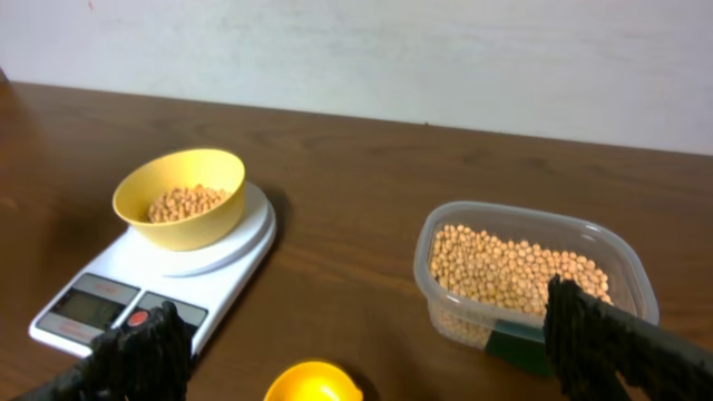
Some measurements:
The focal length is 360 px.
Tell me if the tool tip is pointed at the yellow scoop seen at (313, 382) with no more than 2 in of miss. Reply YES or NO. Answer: NO
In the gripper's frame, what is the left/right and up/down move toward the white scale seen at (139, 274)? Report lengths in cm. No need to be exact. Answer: In the end effector's frame, pointing the fingers straight at the white scale seen at (139, 274) calls for a shift of 20 cm to the left and 13 cm down.
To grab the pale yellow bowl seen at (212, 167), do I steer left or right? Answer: My answer: left.
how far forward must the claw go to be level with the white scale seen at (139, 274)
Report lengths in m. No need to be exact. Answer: 0.20 m from the fingertips.
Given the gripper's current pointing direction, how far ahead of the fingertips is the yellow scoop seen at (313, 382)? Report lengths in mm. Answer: Something like 100 mm.
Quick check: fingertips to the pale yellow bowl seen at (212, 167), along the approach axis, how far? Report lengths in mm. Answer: Approx. 288 mm.
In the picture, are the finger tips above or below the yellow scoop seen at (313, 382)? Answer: The finger tips appear above the yellow scoop seen at (313, 382) in the picture.
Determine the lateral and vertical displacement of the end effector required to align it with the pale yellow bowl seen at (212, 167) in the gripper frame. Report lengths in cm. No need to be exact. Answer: It's 15 cm to the left and 6 cm down in the gripper's frame.
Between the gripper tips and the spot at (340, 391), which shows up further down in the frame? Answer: In the frame, the spot at (340, 391) appears further down.
